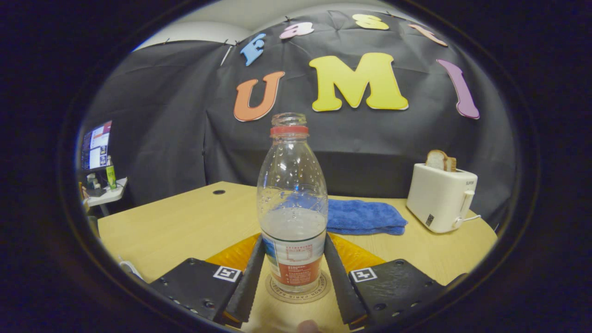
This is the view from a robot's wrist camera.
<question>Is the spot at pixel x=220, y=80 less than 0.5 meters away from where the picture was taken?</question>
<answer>No</answer>
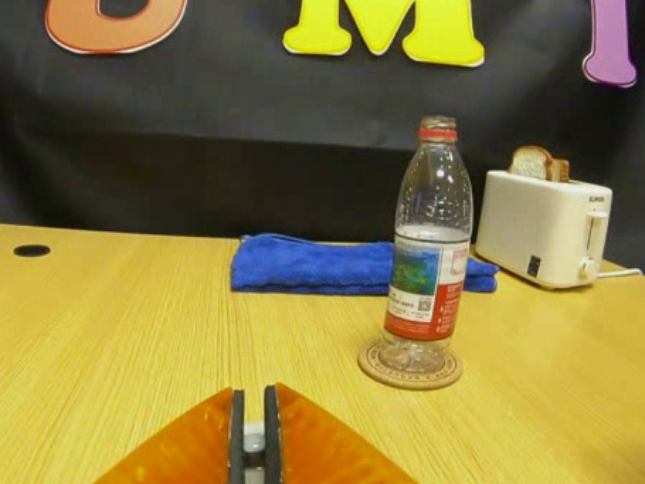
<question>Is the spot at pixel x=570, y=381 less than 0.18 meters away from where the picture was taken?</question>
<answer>No</answer>
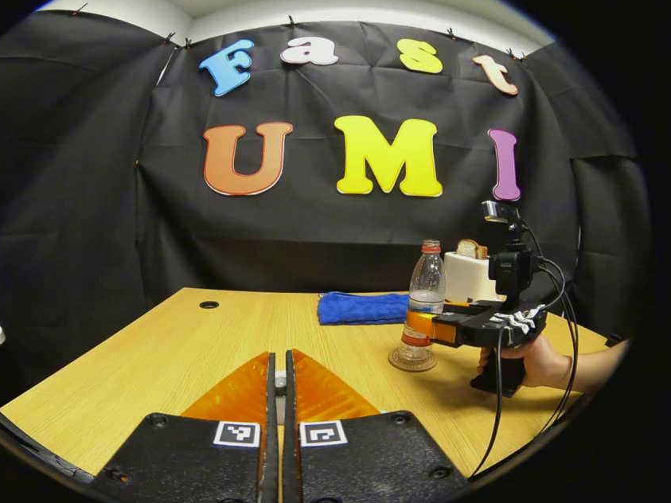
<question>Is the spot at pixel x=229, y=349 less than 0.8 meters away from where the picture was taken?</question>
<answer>Yes</answer>
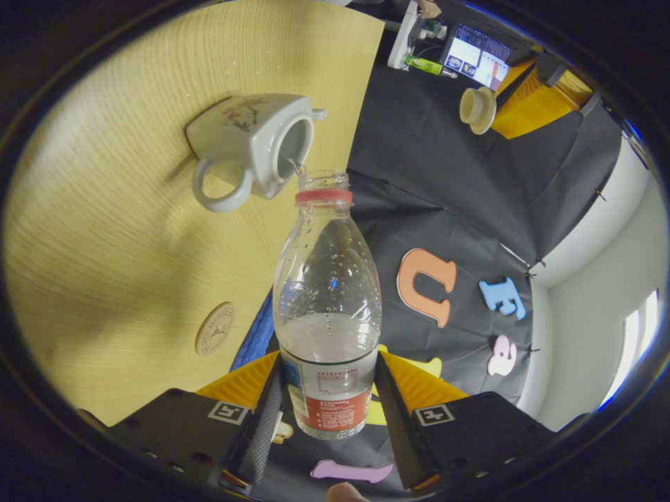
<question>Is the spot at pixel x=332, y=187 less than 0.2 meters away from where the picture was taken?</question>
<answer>Yes</answer>
